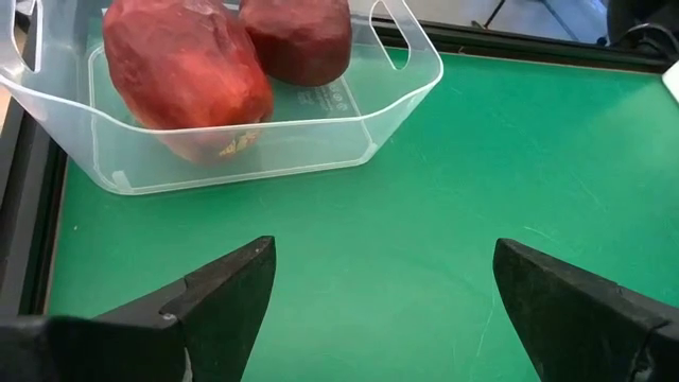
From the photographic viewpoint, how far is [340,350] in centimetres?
17.9

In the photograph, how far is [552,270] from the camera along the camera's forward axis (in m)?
0.078

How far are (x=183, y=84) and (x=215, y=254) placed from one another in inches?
3.44

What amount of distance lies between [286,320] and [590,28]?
4092 mm

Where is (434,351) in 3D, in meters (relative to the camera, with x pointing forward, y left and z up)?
(0.194, -0.052, -0.089)

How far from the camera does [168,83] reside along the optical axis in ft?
0.513

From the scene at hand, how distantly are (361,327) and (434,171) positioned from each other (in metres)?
0.133

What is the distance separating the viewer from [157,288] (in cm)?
16.8

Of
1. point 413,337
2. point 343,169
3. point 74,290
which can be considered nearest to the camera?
point 74,290

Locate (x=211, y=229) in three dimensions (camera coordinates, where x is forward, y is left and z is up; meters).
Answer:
(0.191, 0.073, -0.019)

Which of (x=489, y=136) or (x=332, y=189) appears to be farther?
(x=489, y=136)

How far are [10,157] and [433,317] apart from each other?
0.785 ft

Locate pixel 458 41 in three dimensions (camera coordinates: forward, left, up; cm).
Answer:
(35.9, -12.2, 16.1)

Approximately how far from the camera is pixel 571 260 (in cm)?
26.2

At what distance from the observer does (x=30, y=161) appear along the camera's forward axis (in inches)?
6.67

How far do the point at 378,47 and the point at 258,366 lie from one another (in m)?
0.217

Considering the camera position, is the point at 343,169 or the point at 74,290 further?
the point at 343,169

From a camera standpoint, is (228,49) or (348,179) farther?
(348,179)

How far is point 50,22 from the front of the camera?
195 mm

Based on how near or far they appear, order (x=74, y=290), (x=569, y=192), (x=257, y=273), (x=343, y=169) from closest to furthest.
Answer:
1. (x=257, y=273)
2. (x=74, y=290)
3. (x=343, y=169)
4. (x=569, y=192)

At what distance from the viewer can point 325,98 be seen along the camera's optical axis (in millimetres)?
268

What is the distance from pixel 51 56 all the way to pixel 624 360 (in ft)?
0.846

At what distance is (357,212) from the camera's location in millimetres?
225
